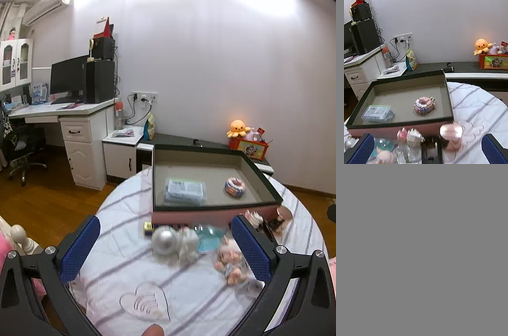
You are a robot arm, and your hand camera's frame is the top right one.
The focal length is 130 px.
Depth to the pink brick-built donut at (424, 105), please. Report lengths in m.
0.35
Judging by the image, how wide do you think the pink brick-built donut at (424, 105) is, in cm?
6
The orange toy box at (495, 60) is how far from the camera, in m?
1.07
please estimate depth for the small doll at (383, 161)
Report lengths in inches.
9
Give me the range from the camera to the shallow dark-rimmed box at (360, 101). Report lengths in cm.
38
